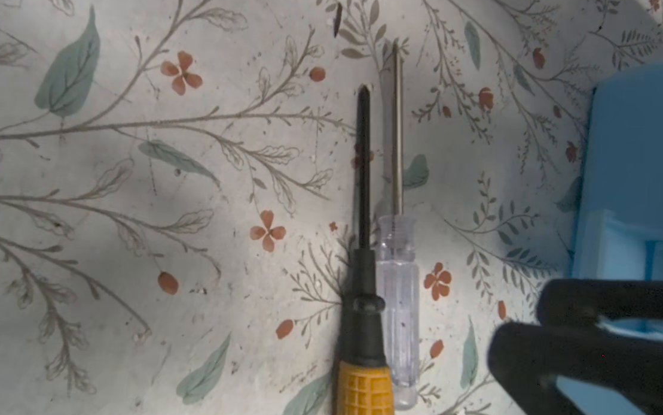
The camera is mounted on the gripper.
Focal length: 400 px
Need the closer of the spot at pixel x=215, y=15 and the spot at pixel x=30, y=306 to the camera.
The closer one is the spot at pixel x=30, y=306.

Need the closer of the spot at pixel x=37, y=141 and the spot at pixel x=525, y=305 to the camera.
The closer one is the spot at pixel x=37, y=141.

Need the closer of the spot at pixel x=658, y=114 and the spot at pixel x=76, y=23 to the camera.
The closer one is the spot at pixel x=76, y=23.

Compute the depth of the spot at pixel x=241, y=98 in camera coordinates.
It's 150 millimetres away.

